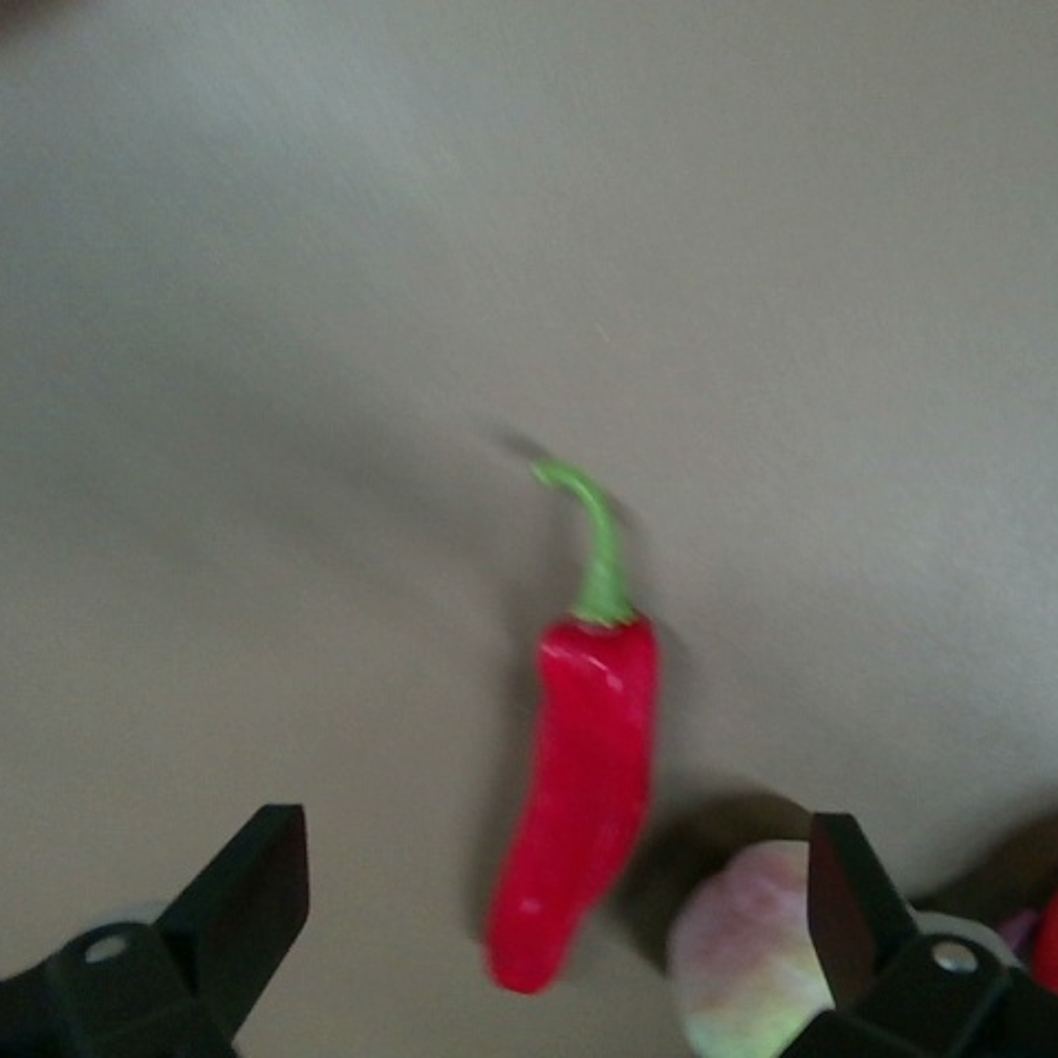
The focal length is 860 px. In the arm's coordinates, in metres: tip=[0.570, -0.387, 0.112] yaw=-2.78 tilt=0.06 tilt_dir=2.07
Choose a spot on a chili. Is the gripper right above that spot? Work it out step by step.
Chili: at (583, 805)
Where the gripper would land: (574, 718)
Offset right in the picture: about 0.001 m
Offset up in the picture: about -0.027 m
Picture right, in the arm's axes = (cos(yaw), sin(yaw)) = (cos(-2.78), sin(-2.78)) = (-0.935, -0.354)
Picture up, in the arm's axes = (-sin(yaw), cos(yaw)) = (0.354, -0.935)
Move = offset right * picture right + offset up * picture up = 0.001 * (-0.935, -0.354) + (-0.027) * (0.354, -0.935) = (-0.010, 0.025) m
New position = tip + move = (0.570, -0.387) + (-0.010, 0.025) = (0.560, -0.362) m
Distance to move = sqrt((-0.010)^2 + 0.025^2) = 0.027 m
Lined up (within 0.02 m)? 0.027 >= 0.02, so no
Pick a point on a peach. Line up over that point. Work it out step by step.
Peach: at (748, 973)
Where the gripper would land: (574, 718)
Offset right in the picture: about 0.046 m
Offset up in the picture: about -0.067 m
Picture right, in the arm's axes = (cos(yaw), sin(yaw)) = (cos(-2.78), sin(-2.78)) = (-0.935, -0.354)
Picture up, in the arm's axes = (-sin(yaw), cos(yaw)) = (0.354, -0.935)
Move = offset right * picture right + offset up * picture up = 0.046 * (-0.935, -0.354) + (-0.067) * (0.354, -0.935) = (-0.067, 0.046) m
New position = tip + move = (0.570, -0.387) + (-0.067, 0.046) = (0.503, -0.341) m
Distance to move = sqrt((-0.067)^2 + 0.046^2) = 0.081 m
Already lined up (within 0.02 m)? 0.081 >= 0.02, so no
